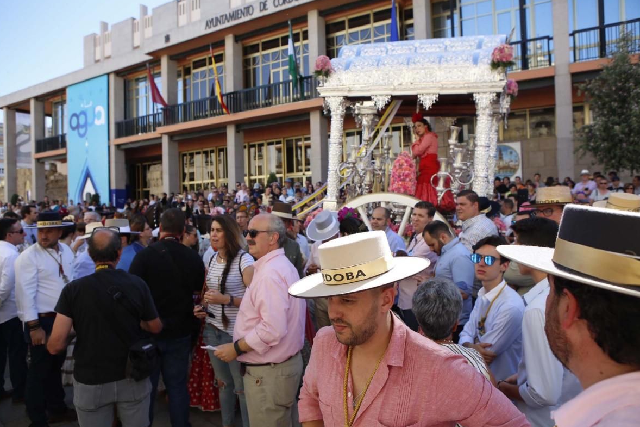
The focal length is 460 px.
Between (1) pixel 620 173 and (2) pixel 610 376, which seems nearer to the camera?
(2) pixel 610 376

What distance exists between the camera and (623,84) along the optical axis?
12792mm

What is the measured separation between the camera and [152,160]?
29.2m

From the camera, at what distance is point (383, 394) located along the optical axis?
5.73 ft

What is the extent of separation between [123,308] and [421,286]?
2065 mm

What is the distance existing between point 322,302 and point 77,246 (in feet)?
13.0

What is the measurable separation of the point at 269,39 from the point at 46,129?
863 inches

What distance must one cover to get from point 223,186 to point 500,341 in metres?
18.3

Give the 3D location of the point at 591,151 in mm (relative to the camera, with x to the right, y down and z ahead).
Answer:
(8043, -1836, 13726)

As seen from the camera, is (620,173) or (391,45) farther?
(620,173)

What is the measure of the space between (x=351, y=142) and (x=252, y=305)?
719 inches

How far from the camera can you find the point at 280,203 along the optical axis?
642 cm

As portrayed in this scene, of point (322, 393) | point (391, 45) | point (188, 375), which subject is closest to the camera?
point (322, 393)

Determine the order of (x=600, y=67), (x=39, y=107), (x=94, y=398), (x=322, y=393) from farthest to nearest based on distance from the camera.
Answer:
(x=39, y=107) > (x=600, y=67) > (x=94, y=398) > (x=322, y=393)

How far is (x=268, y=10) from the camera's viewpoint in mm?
19654

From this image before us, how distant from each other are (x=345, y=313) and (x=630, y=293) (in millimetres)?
1021

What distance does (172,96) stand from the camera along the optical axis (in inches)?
956

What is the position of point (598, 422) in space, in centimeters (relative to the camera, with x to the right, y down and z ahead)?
(67, 50, 111)

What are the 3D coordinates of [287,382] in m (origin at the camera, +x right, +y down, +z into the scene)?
(-0.23, 1.19, 3.26)

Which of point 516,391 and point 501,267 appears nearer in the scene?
point 516,391

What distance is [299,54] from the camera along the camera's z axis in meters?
21.4

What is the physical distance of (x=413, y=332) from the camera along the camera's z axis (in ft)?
6.29

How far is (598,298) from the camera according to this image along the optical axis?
3.86 feet
